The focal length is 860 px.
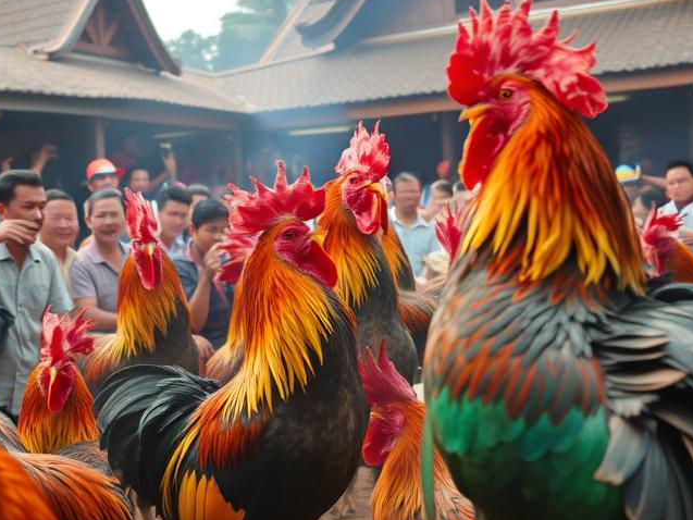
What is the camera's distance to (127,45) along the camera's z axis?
59.2 feet

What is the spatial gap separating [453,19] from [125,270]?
582 inches

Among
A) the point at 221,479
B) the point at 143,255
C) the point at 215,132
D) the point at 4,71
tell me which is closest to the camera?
the point at 221,479

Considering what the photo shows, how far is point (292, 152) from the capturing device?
64.2 ft

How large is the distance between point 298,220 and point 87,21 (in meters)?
14.6

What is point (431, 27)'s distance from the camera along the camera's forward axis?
19012 mm

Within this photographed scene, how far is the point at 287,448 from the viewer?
3099mm

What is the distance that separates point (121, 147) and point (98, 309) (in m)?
10.9

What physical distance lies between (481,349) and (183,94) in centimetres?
1567

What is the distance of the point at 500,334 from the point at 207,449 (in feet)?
5.71

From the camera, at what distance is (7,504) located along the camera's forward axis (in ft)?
4.39

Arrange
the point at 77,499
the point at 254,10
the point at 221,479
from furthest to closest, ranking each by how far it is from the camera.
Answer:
the point at 254,10, the point at 221,479, the point at 77,499

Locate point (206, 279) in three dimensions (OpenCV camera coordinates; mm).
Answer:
(-1042, 140, 6256)

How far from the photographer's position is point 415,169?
1860cm

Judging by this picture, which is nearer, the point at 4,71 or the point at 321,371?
the point at 321,371

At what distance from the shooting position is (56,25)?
55.0 ft

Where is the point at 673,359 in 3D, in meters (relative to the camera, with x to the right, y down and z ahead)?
(0.64, 0.20, 1.78)

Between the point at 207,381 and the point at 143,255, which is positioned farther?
the point at 143,255

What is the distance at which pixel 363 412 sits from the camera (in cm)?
339

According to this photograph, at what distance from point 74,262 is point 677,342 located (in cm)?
505

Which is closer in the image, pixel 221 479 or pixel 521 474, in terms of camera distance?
pixel 521 474

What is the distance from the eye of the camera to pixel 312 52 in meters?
22.4

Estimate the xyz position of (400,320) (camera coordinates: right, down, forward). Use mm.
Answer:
(326, 376, 5438)
